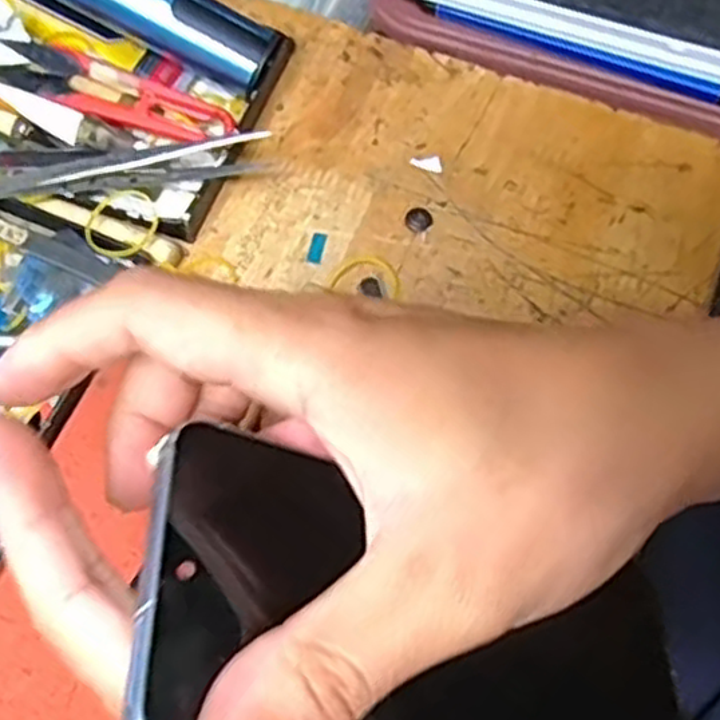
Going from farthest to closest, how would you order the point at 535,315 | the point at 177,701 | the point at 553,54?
1. the point at 553,54
2. the point at 535,315
3. the point at 177,701

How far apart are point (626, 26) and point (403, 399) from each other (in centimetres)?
29.1

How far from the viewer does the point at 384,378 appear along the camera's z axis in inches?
7.24

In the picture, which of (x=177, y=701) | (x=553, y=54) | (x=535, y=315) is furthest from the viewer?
(x=553, y=54)

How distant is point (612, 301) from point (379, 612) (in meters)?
0.21

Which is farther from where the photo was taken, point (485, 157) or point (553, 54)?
point (553, 54)

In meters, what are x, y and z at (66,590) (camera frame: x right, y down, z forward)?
(-0.063, 0.050, 0.186)

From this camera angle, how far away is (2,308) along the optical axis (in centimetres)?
34.0

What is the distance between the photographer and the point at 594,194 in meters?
0.36

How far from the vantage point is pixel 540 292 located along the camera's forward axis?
346 mm

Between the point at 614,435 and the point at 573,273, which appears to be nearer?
the point at 614,435

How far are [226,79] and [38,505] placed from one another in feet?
0.75

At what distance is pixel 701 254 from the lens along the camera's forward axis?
13.86 inches

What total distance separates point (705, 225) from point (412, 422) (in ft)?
0.74

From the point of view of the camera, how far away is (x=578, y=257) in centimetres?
35.2

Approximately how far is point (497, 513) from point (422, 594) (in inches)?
0.86

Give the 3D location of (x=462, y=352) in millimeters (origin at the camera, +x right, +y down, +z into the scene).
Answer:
(22, -2, 188)

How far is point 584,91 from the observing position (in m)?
0.43

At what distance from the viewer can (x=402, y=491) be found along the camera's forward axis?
180mm

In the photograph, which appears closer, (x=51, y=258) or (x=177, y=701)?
(x=177, y=701)

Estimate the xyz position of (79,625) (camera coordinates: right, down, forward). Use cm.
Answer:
(-6.0, 5.7, 18.5)

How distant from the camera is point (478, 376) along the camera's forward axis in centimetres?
18.5

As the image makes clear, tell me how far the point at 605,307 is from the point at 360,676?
0.21m
